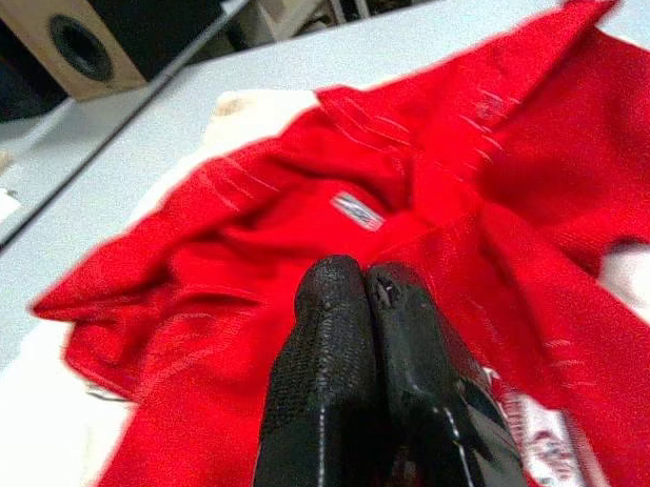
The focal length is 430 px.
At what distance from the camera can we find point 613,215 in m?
0.147

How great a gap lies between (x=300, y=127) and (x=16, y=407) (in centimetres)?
21.0

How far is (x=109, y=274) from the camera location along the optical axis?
7.84 inches

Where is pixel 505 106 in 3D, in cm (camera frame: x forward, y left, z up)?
(16.9, -7.2, 5.4)

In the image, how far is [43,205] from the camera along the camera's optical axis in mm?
531

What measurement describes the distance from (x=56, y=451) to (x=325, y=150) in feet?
0.588

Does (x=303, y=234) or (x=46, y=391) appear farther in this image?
(x=46, y=391)

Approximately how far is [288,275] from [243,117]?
263mm

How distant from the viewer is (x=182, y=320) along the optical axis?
0.527 feet

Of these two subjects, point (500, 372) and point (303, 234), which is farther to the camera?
point (303, 234)

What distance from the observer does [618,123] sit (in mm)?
157

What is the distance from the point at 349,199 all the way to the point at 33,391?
197 mm

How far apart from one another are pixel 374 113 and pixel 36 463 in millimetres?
224

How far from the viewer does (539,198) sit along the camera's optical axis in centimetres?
15.9

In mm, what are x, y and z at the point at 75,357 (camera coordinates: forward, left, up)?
(198, 116, -53)

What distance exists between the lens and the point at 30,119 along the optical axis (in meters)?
0.882

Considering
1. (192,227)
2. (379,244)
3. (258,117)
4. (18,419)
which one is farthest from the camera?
(258,117)

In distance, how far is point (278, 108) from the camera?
1.235 ft

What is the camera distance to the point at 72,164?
58.7 centimetres

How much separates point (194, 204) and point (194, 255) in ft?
0.087

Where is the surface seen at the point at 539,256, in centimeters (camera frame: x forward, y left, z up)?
(13.2, -6.7, -0.4)

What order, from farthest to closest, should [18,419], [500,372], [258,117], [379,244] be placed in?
[258,117], [18,419], [379,244], [500,372]

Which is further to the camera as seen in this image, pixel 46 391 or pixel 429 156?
pixel 46 391
